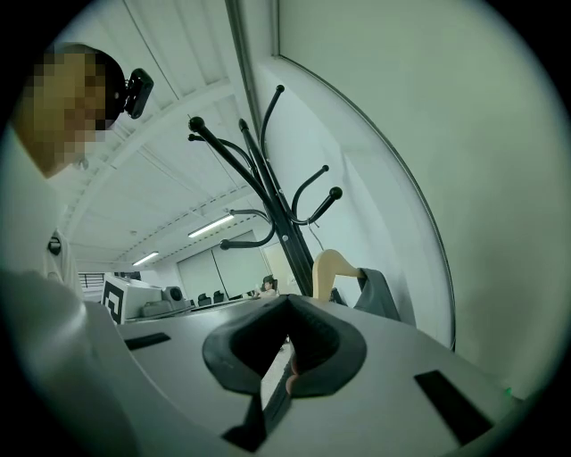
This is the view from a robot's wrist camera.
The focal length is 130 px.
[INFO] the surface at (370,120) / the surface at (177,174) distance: 2.21m
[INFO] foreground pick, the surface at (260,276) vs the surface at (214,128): The surface at (214,128)
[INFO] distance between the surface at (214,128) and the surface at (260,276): 3.90m
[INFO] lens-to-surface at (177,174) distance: 1.52m
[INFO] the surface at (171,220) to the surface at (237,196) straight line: 1.61m
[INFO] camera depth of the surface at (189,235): 2.66m
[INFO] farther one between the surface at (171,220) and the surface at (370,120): The surface at (171,220)
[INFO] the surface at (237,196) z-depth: 2.56m
